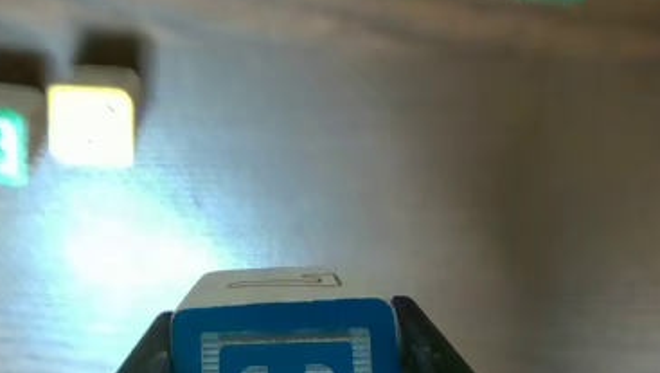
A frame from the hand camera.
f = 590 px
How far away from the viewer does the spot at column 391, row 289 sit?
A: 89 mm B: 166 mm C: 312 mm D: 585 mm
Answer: C
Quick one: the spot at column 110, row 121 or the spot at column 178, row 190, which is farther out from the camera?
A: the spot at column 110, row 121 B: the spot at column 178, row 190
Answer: B
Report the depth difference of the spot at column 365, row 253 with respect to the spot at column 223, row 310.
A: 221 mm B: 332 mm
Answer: A
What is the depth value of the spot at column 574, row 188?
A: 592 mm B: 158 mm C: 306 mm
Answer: C
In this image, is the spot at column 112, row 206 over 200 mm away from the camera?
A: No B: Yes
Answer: B
